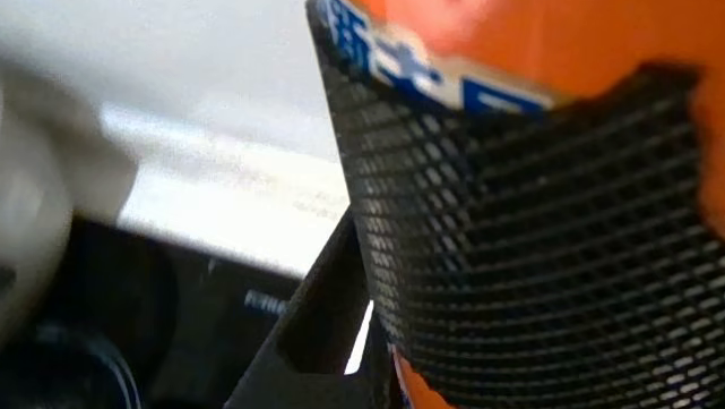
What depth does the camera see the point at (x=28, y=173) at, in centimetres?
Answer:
Approx. 55 cm
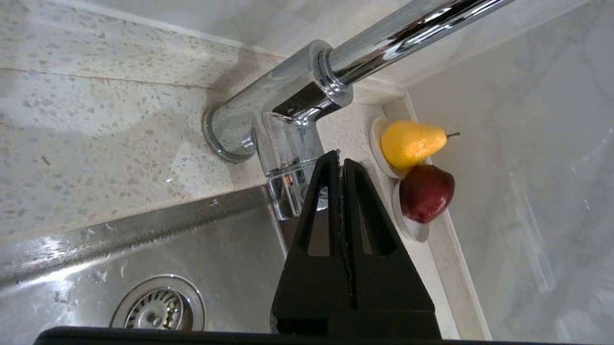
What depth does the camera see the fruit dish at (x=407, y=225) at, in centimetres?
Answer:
Approx. 48 cm
